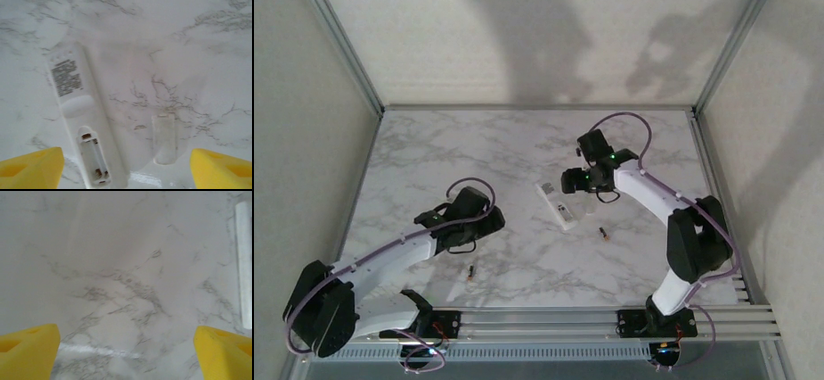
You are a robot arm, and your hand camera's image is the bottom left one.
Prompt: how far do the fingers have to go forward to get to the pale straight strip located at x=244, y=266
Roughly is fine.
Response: 13 cm

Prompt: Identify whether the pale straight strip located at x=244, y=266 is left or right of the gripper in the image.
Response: Right

